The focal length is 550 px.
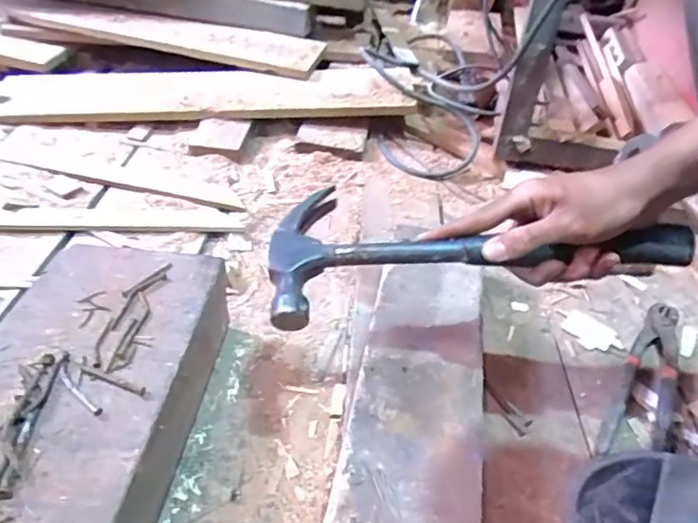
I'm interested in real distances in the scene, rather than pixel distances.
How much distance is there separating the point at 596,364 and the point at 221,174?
526mm

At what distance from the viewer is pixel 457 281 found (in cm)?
55.6

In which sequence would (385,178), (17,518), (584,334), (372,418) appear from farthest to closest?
(385,178) > (584,334) > (372,418) > (17,518)

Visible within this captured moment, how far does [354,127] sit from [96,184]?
38.4 cm

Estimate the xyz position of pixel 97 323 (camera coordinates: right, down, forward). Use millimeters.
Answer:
(-194, 48, 429)

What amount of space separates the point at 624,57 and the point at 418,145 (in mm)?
498

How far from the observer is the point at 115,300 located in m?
0.45

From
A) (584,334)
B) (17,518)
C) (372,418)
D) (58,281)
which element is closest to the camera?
(17,518)

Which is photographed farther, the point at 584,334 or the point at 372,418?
the point at 584,334

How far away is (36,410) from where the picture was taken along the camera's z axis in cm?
35.6

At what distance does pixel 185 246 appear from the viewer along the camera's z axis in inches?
25.38

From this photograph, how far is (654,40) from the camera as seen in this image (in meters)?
1.07

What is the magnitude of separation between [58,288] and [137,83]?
1.716 ft

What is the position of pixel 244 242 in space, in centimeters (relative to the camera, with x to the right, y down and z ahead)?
(-12.4, -2.3, 65.8)

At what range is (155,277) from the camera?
0.47 m

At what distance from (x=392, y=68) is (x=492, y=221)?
580 millimetres

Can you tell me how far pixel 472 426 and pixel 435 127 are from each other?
61.6 centimetres

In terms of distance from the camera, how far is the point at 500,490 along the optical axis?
1.434 ft

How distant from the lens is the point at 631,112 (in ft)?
2.98

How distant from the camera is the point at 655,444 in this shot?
48.0 cm

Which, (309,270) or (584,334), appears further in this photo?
(584,334)

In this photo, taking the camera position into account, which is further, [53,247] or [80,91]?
[80,91]

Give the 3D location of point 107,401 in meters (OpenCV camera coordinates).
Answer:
(-0.161, 0.093, 0.370)
